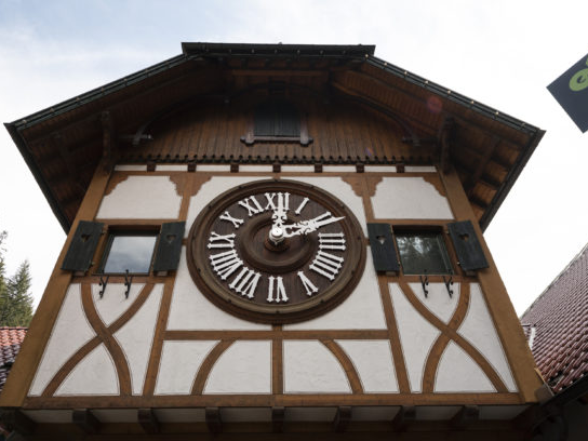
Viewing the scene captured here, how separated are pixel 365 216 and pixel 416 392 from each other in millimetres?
2758

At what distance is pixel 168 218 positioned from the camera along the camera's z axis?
6.73 meters

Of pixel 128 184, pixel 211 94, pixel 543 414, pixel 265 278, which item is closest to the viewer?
pixel 543 414

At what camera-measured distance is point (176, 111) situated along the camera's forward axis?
856 centimetres

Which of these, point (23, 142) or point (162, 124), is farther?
point (162, 124)

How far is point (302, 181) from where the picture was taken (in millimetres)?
7394

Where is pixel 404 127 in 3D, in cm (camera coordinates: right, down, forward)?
(205, -173, 822)

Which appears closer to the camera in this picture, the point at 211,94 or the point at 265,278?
the point at 265,278

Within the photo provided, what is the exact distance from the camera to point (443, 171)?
24.7 feet

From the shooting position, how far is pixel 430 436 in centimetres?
517

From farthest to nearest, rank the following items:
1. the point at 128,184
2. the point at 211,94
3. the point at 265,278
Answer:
1. the point at 211,94
2. the point at 128,184
3. the point at 265,278

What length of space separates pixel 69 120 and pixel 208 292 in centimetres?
363

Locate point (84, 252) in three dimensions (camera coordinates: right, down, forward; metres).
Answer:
(-2.94, 0.45, 6.17)

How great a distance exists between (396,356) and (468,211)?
9.28 feet

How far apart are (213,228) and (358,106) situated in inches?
162

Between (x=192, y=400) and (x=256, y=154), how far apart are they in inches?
170

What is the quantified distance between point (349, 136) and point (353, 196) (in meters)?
1.59

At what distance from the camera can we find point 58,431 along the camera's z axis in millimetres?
5052

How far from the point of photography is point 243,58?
829 centimetres

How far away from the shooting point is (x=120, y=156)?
765cm

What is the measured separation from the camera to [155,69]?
24.6ft

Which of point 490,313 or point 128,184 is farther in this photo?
point 128,184

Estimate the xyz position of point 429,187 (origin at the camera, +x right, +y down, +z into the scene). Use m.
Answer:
(2.26, -0.55, 7.40)
